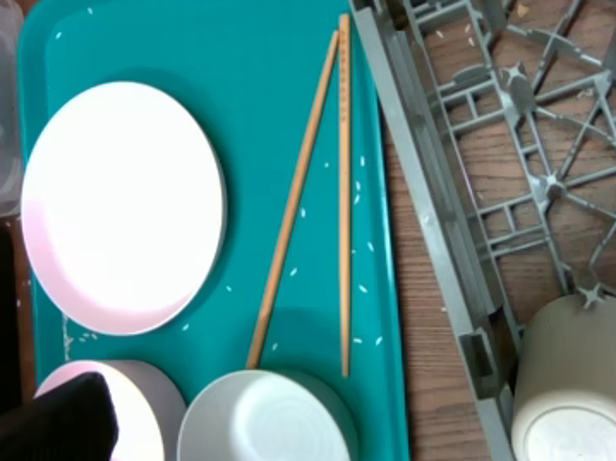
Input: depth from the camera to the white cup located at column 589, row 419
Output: The depth is 21.2 centimetres.
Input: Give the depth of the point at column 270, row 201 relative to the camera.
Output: The depth is 39.7 centimetres.
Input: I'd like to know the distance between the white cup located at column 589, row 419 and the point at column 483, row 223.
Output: Close to 14.2 centimetres.
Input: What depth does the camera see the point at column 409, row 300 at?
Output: About 35.7 centimetres.
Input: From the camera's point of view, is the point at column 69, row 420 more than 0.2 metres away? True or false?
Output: false
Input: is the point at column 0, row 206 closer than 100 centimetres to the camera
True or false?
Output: true
